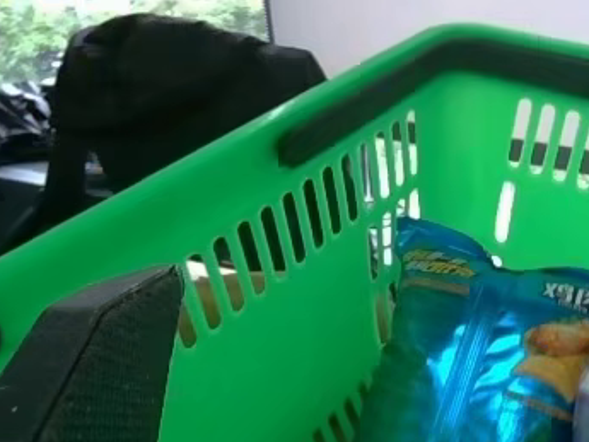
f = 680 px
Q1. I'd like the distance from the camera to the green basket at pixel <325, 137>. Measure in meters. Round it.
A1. 0.27 m or so.

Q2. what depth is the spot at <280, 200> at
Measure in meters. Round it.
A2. It's 0.26 m away.

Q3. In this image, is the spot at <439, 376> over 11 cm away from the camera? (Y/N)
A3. Y

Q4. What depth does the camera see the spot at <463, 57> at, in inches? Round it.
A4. I'd estimate 12 in.

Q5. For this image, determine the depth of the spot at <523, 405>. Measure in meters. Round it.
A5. Roughly 0.25 m.

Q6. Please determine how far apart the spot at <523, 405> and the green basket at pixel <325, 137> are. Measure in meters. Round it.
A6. They're about 0.13 m apart.

